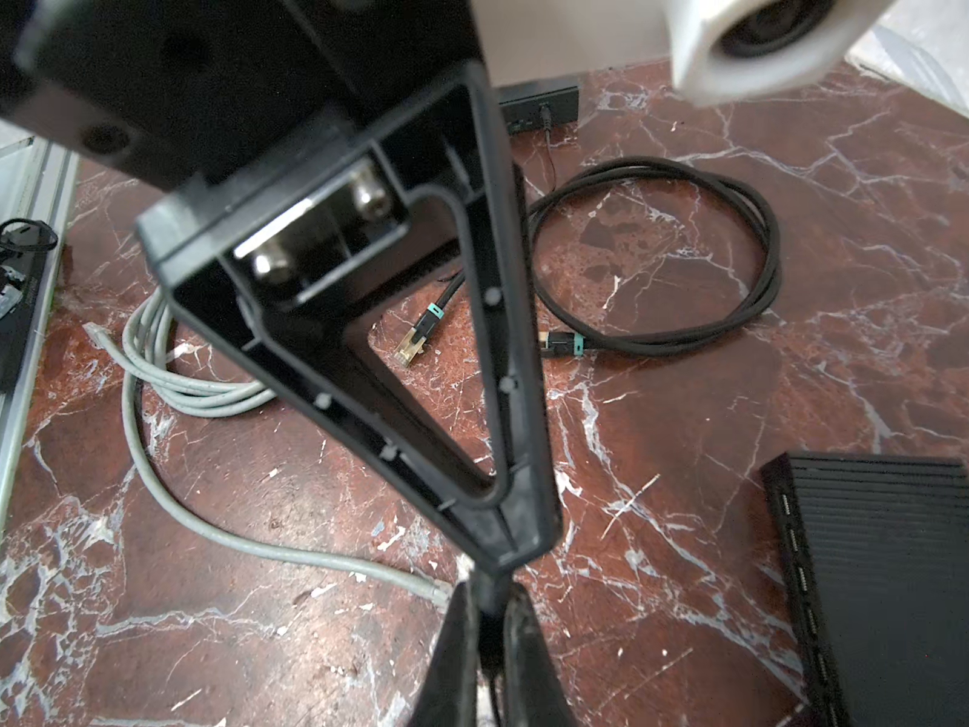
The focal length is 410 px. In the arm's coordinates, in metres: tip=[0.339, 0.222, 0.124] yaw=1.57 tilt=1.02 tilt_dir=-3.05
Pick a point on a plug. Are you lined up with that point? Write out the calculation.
Plug: pixel (409, 349)
Spot straight below the gripper: (518, 616)
Gap right in the picture ≈ -0.064 m
Gap up in the picture ≈ 0.141 m
Picture right, in the arm's axes = (cos(yaw), sin(yaw)) = (cos(1.57), sin(1.57)) = (0.001, 1.000)
Picture up, in the arm's axes = (-sin(yaw), cos(yaw)) = (-1.000, 0.001)
Move = gap right × picture right + gap up × picture up = -0.064 × (0.001, 1.000) + 0.141 × (-1.000, 0.001) = (-0.141, -0.064) m
New position = tip + move = (0.339, 0.222) + (-0.141, -0.064) = (0.198, 0.158) m
Distance to move = √((-0.141)² + (-0.064)²) = 0.155 m
Lined up (within 0.02 m)? 0.155 ≥ 0.02, so no
